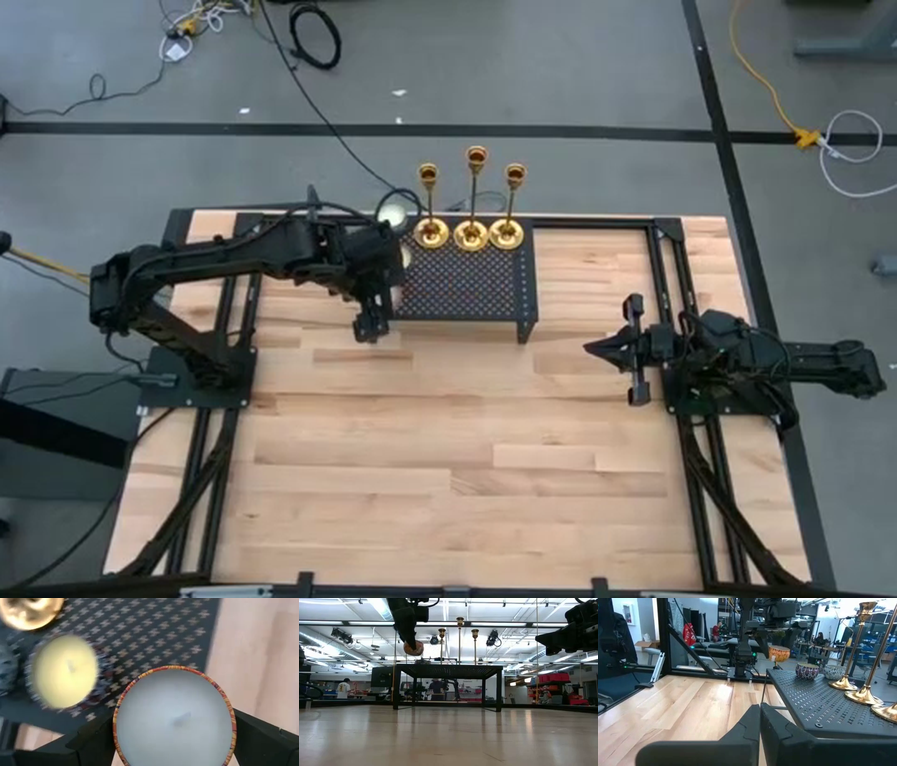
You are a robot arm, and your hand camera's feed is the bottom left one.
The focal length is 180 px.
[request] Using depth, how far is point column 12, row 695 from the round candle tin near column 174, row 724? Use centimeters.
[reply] 17.7cm
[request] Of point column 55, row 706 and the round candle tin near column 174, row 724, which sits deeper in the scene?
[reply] Point column 55, row 706
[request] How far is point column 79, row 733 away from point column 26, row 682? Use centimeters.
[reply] 14.3cm
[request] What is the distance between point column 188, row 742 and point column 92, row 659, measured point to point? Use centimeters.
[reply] 9.3cm
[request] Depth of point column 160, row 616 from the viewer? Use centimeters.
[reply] 16.1cm
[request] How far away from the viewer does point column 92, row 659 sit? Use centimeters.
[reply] 13.5cm
